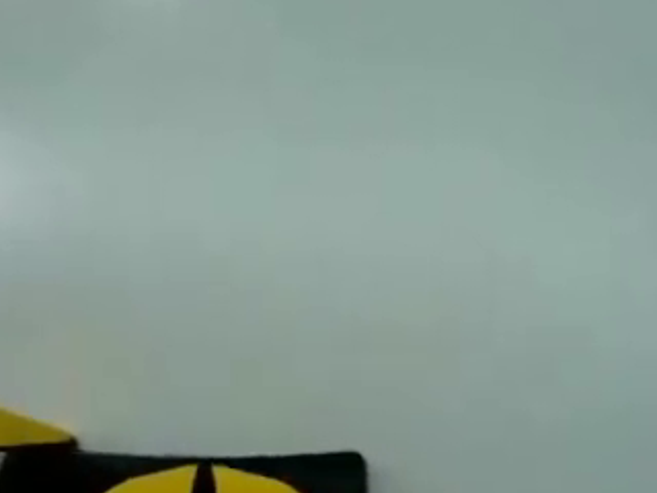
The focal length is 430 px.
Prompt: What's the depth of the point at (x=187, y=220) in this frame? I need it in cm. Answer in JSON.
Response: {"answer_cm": 16.9}

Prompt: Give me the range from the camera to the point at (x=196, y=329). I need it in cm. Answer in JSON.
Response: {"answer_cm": 15.0}

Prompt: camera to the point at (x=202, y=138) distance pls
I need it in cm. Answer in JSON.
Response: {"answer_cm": 18.4}

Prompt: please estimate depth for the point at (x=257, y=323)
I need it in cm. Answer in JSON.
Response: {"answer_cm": 14.6}

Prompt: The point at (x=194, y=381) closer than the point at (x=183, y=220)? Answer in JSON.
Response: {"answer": true}

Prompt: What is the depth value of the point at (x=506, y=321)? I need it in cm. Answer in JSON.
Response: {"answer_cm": 12.8}

